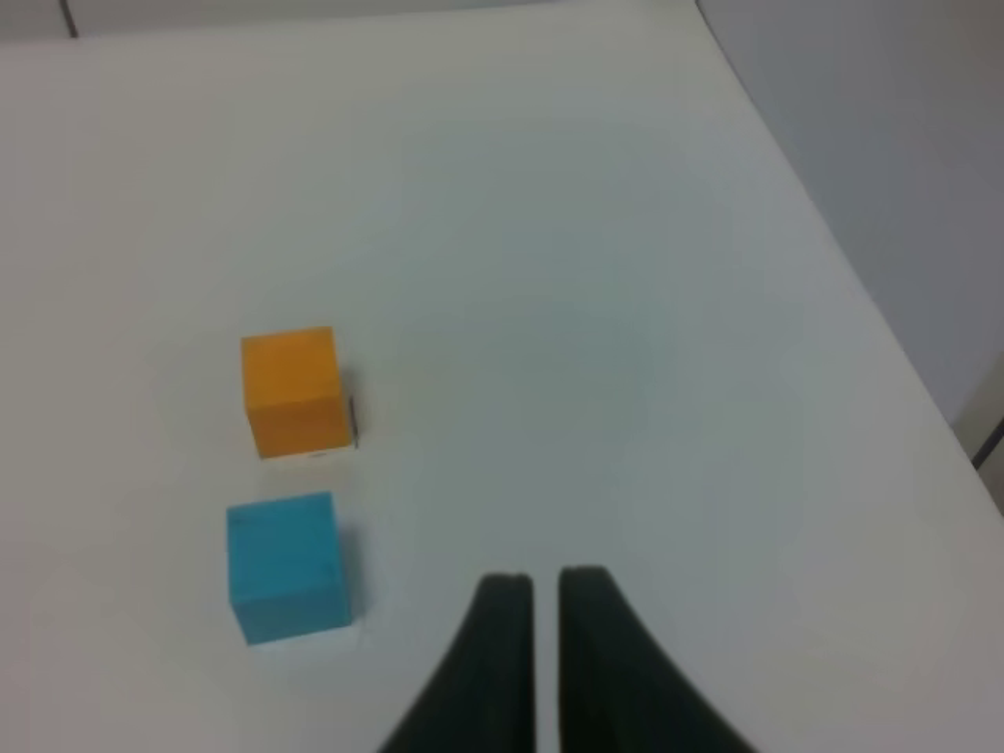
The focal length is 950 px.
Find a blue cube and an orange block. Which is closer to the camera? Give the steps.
Blue cube: at (287, 579), depth ≈ 35.8 cm
Orange block: at (294, 403), depth ≈ 41.0 cm
Compare the depths: 35.8 < 41.0
Answer: blue cube
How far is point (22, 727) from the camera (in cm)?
35.7
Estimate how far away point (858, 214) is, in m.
0.521
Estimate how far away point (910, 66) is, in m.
0.457
